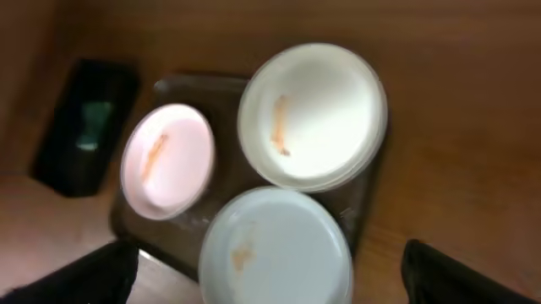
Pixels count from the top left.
[request] is the spot at pixel column 361, row 264 more distant from the lens than the spot at pixel column 259, row 35
[reply] No
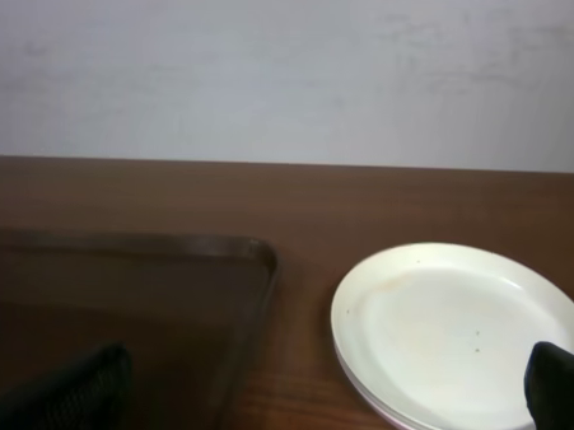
[request] is the spot at pixel column 110, row 210 more distant from the lens than the spot at pixel column 127, row 155
[reply] No
